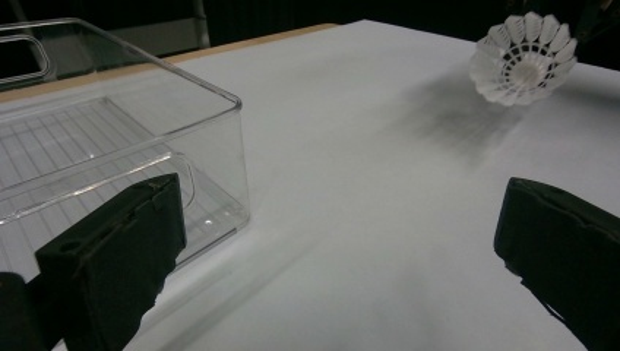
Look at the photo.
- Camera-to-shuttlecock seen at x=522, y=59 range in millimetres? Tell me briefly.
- 250 mm from the camera.
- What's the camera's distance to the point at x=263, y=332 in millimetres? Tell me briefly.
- It's roughly 143 mm from the lens.
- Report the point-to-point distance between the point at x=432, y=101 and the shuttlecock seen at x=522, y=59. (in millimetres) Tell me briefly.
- It's about 108 mm.
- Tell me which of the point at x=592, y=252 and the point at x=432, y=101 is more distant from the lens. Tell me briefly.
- The point at x=432, y=101 lies farther out.
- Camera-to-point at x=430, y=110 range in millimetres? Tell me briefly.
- 334 mm.
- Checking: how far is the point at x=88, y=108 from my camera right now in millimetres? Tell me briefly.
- It's about 312 mm away.
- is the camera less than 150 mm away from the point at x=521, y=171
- Nope.
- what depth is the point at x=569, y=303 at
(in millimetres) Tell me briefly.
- Somewhere near 68 mm.
